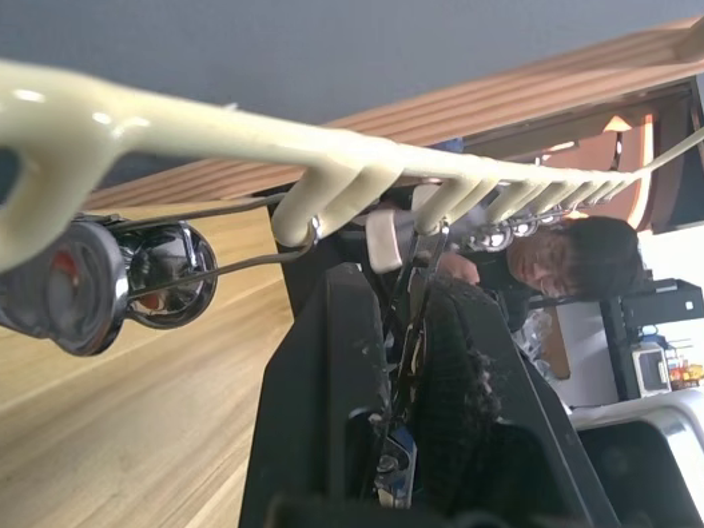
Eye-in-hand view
> Distance of point (656, 32) from the lens, in centimeters?
37.9 cm.
> Would you say point (593, 11) or point (560, 425) is farther from the camera?
Point (593, 11).
> Point (593, 11) from point (560, 425), distance, in centimeters?
41.6 cm.
